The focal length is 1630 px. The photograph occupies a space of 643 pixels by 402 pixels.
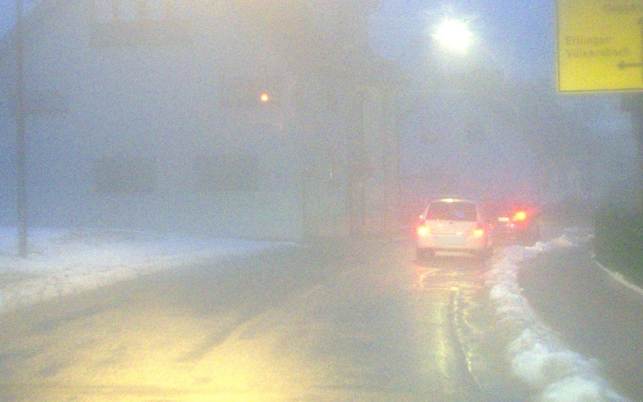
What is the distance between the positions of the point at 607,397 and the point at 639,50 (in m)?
15.0

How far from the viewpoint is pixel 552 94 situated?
25294mm

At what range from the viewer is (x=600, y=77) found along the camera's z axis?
990 inches

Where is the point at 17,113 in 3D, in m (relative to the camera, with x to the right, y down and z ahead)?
(-9.85, -2.82, 52.94)

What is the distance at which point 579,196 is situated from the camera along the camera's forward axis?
25.3 m

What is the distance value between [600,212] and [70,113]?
1192 inches

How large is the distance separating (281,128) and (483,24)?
1014 inches

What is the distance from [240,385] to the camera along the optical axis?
12373mm

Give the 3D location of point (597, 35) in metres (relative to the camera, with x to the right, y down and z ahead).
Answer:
(4.25, -2.54, 25.10)

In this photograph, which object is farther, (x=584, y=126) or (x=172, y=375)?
(x=584, y=126)

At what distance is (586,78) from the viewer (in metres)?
25.2

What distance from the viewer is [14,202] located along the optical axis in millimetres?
53207

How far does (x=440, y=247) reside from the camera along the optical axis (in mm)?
36256

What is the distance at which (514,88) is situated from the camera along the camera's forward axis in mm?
25365

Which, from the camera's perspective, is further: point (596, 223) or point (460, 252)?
point (460, 252)

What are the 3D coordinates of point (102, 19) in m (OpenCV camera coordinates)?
(-7.04, -5.78, 52.49)

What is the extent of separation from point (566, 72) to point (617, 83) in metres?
0.80

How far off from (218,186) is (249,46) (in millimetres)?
4523

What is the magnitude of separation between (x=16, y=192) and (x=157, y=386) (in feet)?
138

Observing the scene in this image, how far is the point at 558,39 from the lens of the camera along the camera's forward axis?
25.3 m

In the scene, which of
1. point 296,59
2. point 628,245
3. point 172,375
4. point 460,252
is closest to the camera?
point 172,375

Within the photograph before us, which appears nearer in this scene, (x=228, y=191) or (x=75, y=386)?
(x=75, y=386)

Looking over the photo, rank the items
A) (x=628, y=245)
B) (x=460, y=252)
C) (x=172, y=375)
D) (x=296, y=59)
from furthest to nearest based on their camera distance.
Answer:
(x=296, y=59) → (x=460, y=252) → (x=628, y=245) → (x=172, y=375)
